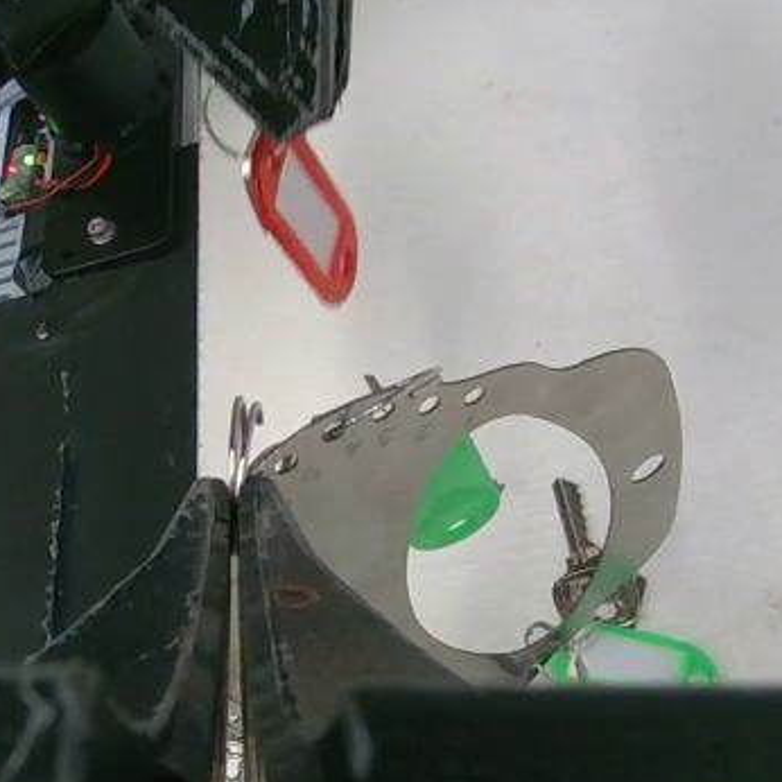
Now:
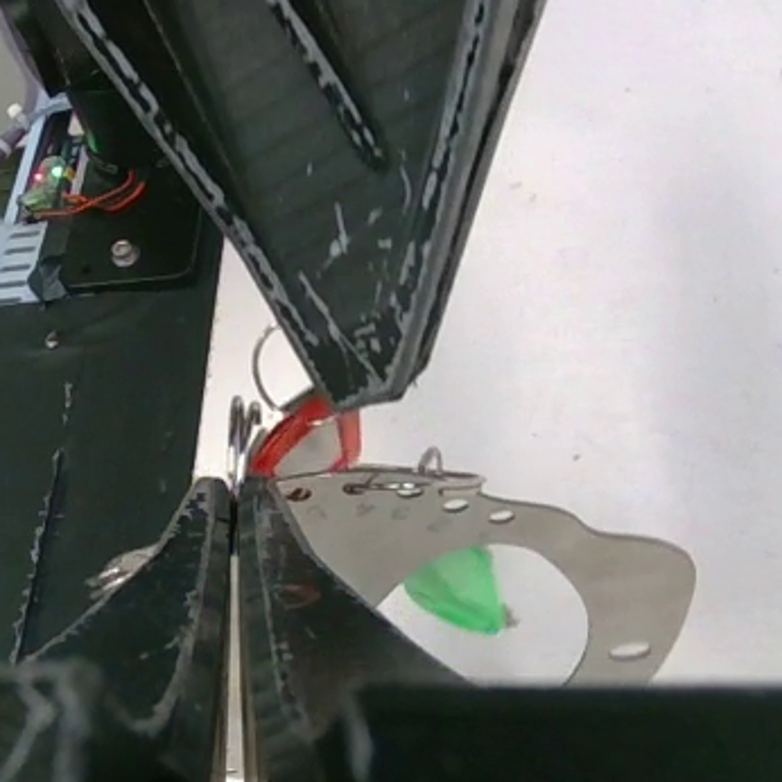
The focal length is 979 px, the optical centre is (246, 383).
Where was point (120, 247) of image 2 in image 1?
[96, 225]
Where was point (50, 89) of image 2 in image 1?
out of view
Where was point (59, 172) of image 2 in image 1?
[31, 160]
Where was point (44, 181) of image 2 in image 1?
[17, 172]
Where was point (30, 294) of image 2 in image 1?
[17, 289]
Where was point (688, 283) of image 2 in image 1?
[682, 154]
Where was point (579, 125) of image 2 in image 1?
[548, 7]
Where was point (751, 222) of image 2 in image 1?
[743, 76]
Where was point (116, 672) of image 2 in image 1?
on the gripper
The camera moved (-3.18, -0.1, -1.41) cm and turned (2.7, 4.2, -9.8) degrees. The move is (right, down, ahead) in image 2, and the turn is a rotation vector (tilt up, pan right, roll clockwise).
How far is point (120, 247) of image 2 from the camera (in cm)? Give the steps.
Same point in image 1: (96, 225)
Lens distortion: small
Corrected for the turn = (96, 225) rotated by (-2.7, -4.2, 9.8) degrees = (49, 241)
Disparity in x = 49 - 120 = -71 px
Pixels from centre = 49 - 246 = -197 px
Depth = (focal length * move right - pixels from centre * move ahead) / disparity = (979 * (-3.18) - (-197) * (-1.41)) / (-71) = (-3113.22 - 277.77) / (-71) = -3390.99 / (-71) = 47.8 cm
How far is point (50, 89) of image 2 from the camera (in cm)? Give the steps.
Same point in image 1: out of view, so can't triangulate
Depth ~ 47.3 cm
